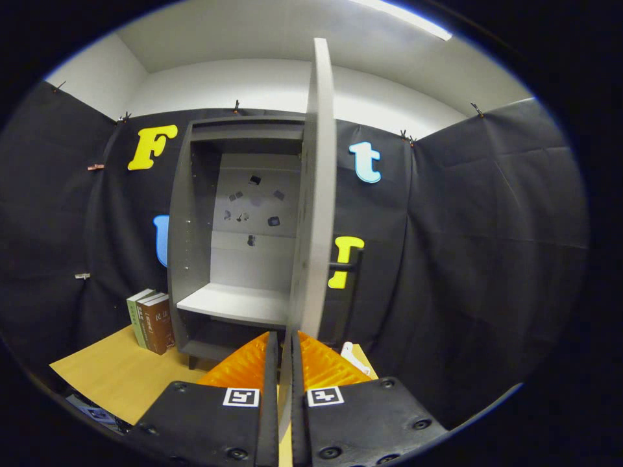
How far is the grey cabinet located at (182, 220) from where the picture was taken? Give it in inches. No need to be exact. 20 inches or so.
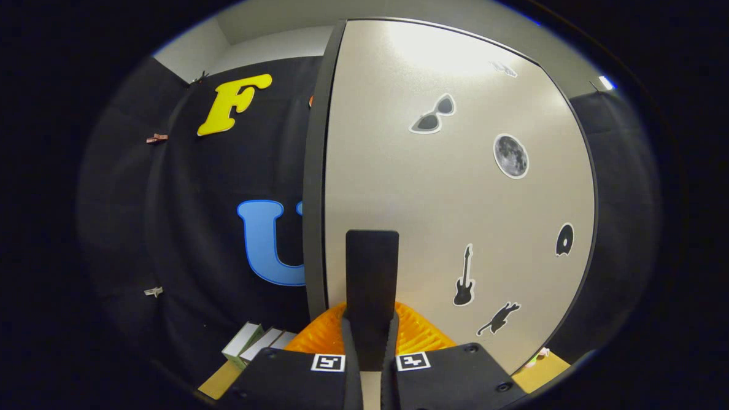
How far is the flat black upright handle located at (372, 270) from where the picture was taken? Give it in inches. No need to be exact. 4 inches or so.
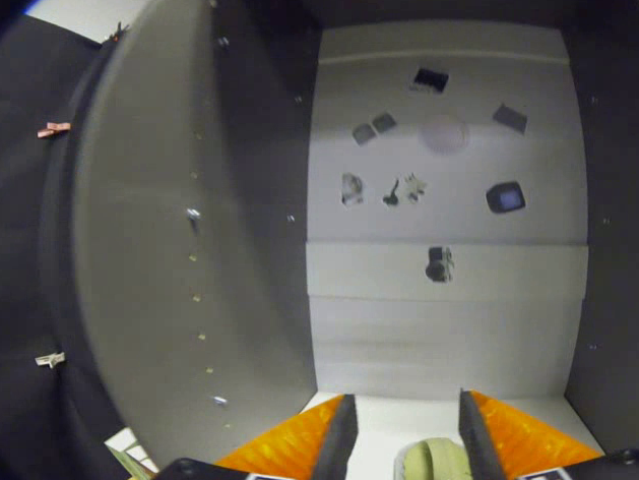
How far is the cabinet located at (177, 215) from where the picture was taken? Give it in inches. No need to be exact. 8 inches or so.
